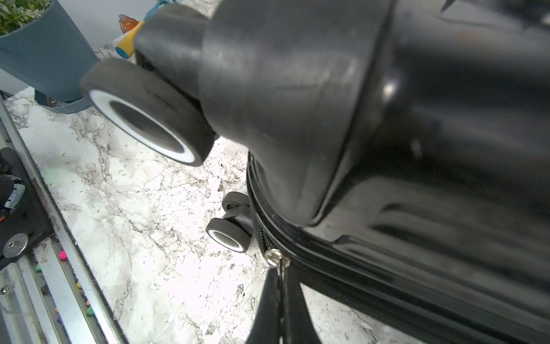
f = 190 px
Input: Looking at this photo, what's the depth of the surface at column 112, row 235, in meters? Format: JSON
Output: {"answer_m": 0.267}
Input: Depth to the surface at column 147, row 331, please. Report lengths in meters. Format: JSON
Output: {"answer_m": 0.220}
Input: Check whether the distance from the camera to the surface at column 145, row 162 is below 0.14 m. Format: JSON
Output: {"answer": false}
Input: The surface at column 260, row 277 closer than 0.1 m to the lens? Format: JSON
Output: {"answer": false}
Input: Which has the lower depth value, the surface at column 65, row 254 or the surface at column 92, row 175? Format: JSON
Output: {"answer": "surface at column 65, row 254"}
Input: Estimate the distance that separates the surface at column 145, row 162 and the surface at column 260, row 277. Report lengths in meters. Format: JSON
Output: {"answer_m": 0.249}
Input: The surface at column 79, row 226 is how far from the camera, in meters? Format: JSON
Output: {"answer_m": 0.274}
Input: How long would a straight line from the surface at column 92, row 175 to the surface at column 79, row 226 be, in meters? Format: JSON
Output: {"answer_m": 0.077}
